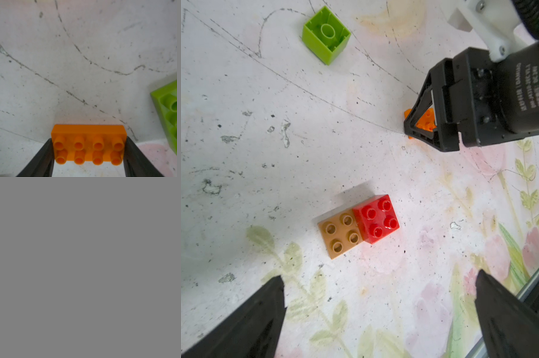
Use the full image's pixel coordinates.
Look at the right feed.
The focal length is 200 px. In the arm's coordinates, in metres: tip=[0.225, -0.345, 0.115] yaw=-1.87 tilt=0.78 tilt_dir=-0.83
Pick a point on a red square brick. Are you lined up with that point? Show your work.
Red square brick: pixel (376, 218)
Where the gripper would land if lowered straight down: (334, 254)
Offset right in the image ≈ 0.032 m
Offset up in the image ≈ 0.030 m
Image right, in the arm's axes = (cos(yaw), sin(yaw)) = (cos(-1.87), sin(-1.87)) = (-0.295, -0.956)
Image up, in the arm's axes = (-sin(yaw), cos(yaw)) = (0.956, -0.295)
Move = offset right · image right + offset up · image up = 0.032 · (-0.295, -0.956) + 0.030 · (0.956, -0.295) = (0.019, -0.039) m
Goal = tip + move = (0.225, -0.345) + (0.019, -0.039) = (0.244, -0.384) m
Distance to move = √(0.019² + (-0.039)²) = 0.043 m
Lined up (within 0.02 m)? 0.043 ≥ 0.02, so no
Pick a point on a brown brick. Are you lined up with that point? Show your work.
Brown brick: pixel (341, 238)
Where the gripper would land if lowered straight down: (334, 254)
Offset right in the image ≈ 0.005 m
Offset up in the image ≈ 0.013 m
Image right, in the arm's axes = (cos(yaw), sin(yaw)) = (cos(-1.87), sin(-1.87)) = (-0.295, -0.956)
Image up, in the arm's axes = (-sin(yaw), cos(yaw)) = (0.956, -0.295)
Move = offset right · image right + offset up · image up = 0.005 · (-0.295, -0.956) + 0.013 · (0.956, -0.295) = (0.011, -0.009) m
Goal = tip + move = (0.225, -0.345) + (0.011, -0.009) = (0.236, -0.354) m
Distance to move = √(0.011² + (-0.009)²) = 0.014 m
Lined up (within 0.02 m)? 0.014 < 0.02, so yes
